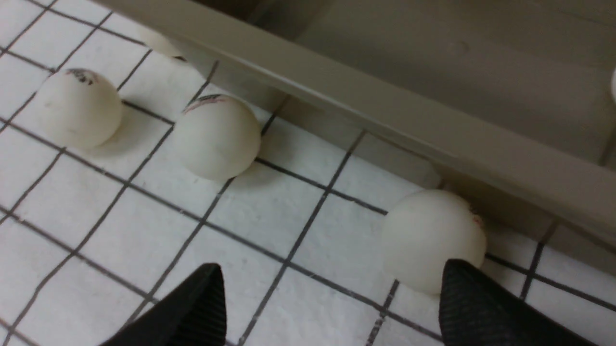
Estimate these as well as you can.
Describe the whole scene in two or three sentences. Several small white balls lie on a white surface marked with a grid of dark lines, next to a greyish-beige tray or box. Two dark gripper fingertips show at the bottom edge, one of them close to a ball. Part of another pale round object can be seen at the right edge.
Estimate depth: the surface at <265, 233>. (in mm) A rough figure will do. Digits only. 202
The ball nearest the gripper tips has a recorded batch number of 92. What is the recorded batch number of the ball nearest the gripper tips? Batch number 92
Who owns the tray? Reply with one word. Unknown
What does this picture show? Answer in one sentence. It shows white balls on a white surface with dark grid lines, beside a greyish tray, with dark gripper tips at the bottom.
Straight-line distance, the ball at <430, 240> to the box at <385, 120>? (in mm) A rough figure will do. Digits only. 61
